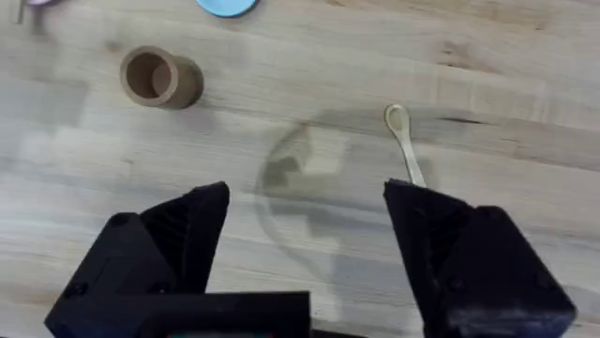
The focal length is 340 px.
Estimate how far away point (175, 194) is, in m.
0.402
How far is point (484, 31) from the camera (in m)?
0.385
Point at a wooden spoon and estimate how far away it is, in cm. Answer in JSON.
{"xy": [405, 141], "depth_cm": 39.5}
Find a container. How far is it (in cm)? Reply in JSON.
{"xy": [160, 77], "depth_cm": 39.3}
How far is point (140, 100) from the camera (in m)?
0.336
